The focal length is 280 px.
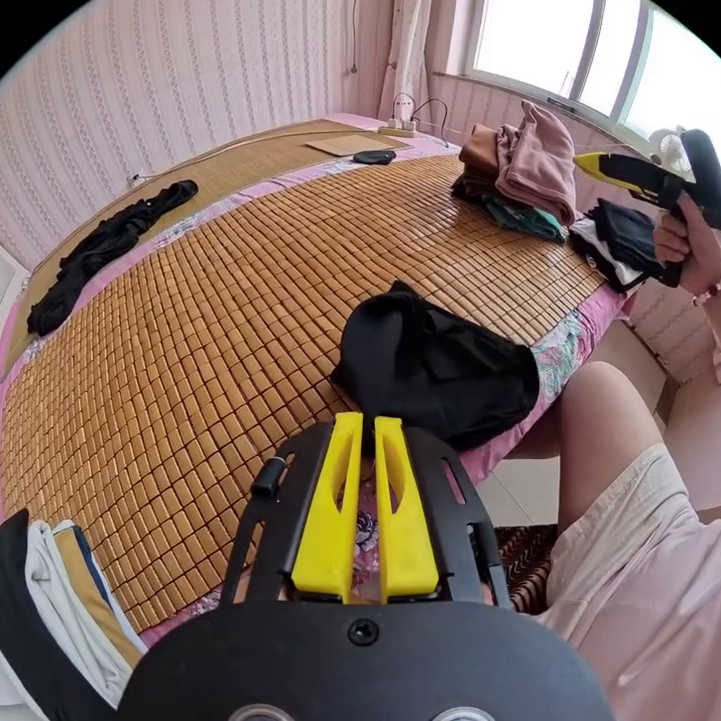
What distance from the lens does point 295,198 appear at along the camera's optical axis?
898 millimetres

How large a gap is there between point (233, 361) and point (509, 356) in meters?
0.54

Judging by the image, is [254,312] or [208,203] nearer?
[254,312]

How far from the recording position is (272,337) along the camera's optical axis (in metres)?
0.56

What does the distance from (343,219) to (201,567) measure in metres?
0.91

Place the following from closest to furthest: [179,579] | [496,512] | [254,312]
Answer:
[179,579] → [254,312] → [496,512]

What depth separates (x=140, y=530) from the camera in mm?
346

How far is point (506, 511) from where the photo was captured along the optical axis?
0.90 metres

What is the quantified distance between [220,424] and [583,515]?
25.51 inches

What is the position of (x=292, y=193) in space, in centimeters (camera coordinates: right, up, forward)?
(-24.9, 61.3, 92.6)

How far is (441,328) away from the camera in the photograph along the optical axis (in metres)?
0.54

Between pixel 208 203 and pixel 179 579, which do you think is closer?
pixel 179 579

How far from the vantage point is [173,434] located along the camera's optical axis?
1.453 feet

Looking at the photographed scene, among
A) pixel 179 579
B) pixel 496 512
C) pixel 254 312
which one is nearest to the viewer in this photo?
pixel 179 579

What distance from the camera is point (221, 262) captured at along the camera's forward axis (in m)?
0.72

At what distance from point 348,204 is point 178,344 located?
2.177 ft

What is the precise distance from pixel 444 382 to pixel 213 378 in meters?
0.44

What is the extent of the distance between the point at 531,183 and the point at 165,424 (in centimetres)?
109.9

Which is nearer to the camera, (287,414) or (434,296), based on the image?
(287,414)

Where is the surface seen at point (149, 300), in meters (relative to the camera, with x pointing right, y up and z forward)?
(-0.583, 0.192, 0.652)

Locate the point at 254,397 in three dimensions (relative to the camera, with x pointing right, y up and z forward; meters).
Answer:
(-0.193, -0.062, 0.485)

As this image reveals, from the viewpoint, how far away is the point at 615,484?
11.82 inches

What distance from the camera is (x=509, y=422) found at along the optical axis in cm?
45.7
